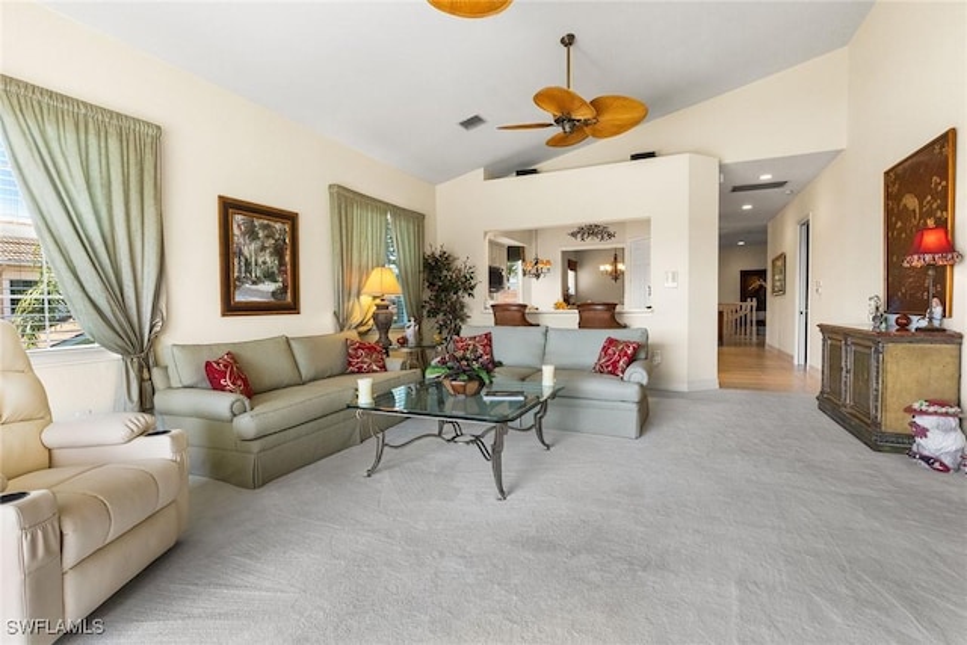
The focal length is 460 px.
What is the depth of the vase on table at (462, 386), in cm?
325.2
